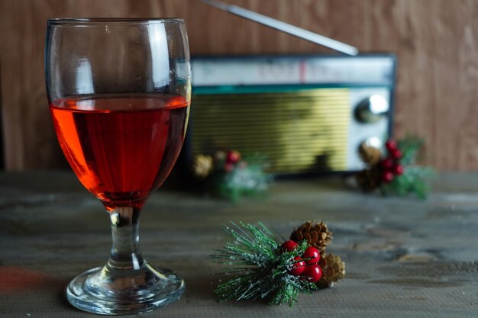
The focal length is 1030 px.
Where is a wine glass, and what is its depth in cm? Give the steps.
Position in the image: (121, 139)
Opposite edges: (116, 18), (125, 313)
Apparent size = √((125 - 116)² + (313 - 18)²) = 295 px
Actual size ≈ 16.3 cm
Distance = focal length · actual size / apparent size = 1030 · 16.3 / 295 = 56.9 cm
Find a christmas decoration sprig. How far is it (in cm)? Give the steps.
Position in the image: (271, 267)
Opposite edges: (211, 256), (343, 274)
Apparent size = √((343 - 211)² + (274 - 256)²) = 133 px
Actual size ≈ 7.7 cm
Distance = focal length · actual size / apparent size = 1030 · 7.7 / 133 = 59.6 cm
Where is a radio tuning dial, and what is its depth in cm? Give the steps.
Position in the image: (372, 109)
Opposite edges: (355, 117), (388, 101)
Apparent size = √((388 - 355)² + (117 - 101)²) = 37 px
Actual size ≈ 3.1 cm
Distance = focal length · actual size / apparent size = 1030 · 3.1 / 37 = 86.3 cm
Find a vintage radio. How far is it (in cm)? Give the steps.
Position in the image: (292, 107)
Opposite edges: (192, 109), (392, 106)
Apparent size = √((392 - 192)² + (109 - 106)²) = 200 px
Actual size ≈ 16.8 cm
Distance = focal length · actual size / apparent size = 1030 · 16.8 / 200 = 86.5 cm
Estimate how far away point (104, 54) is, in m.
0.560
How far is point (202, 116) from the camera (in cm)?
84.3
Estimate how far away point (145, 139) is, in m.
0.566
